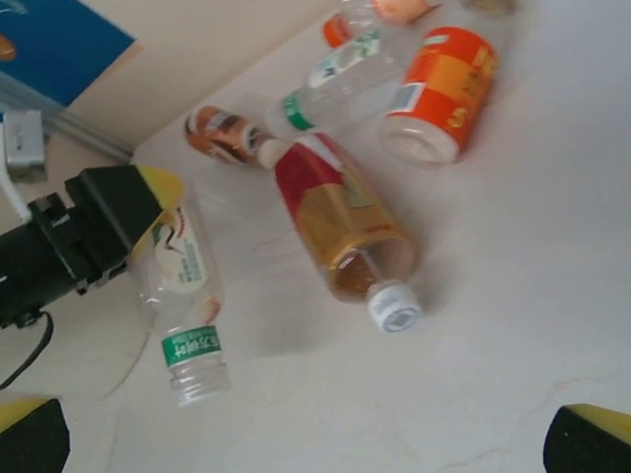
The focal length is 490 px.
Which is nearer in depth, the spot at pixel (13, 304) or the spot at pixel (109, 55)?

the spot at pixel (13, 304)

Which of the spot at pixel (597, 267) and the spot at pixel (557, 149) is the camera farther from?

the spot at pixel (557, 149)

Is the distance from the camera to the spot at pixel (220, 171) greater than the distance to the spot at pixel (551, 289)?

yes

